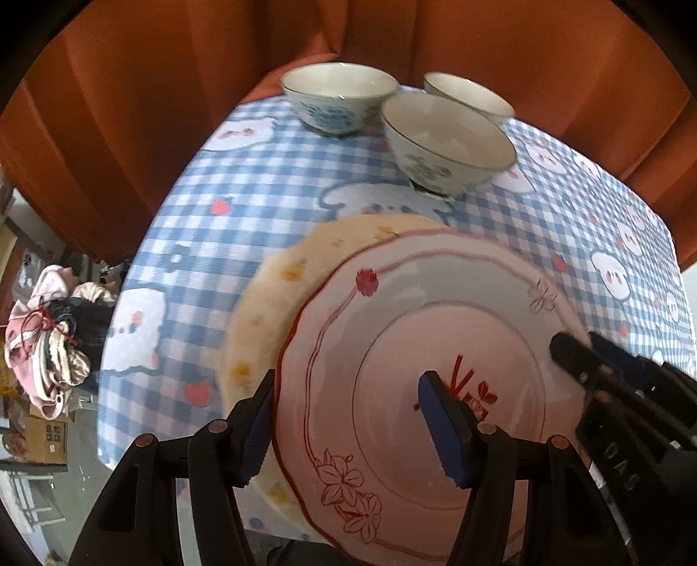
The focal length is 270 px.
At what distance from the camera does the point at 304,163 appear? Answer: The camera is 24.2 cm from the point at 304,163.
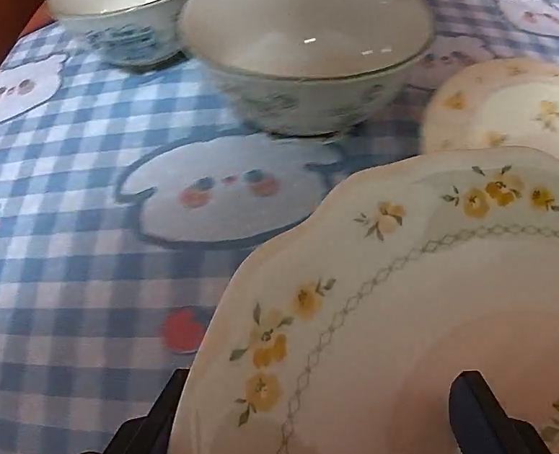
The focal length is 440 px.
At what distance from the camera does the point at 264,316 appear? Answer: The camera is 10.8 cm from the point at 264,316.
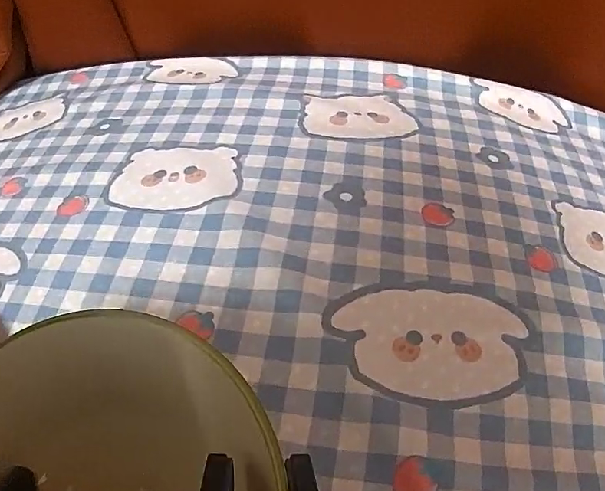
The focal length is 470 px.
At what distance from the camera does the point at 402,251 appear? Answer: The camera is 29.3 cm from the point at 402,251.
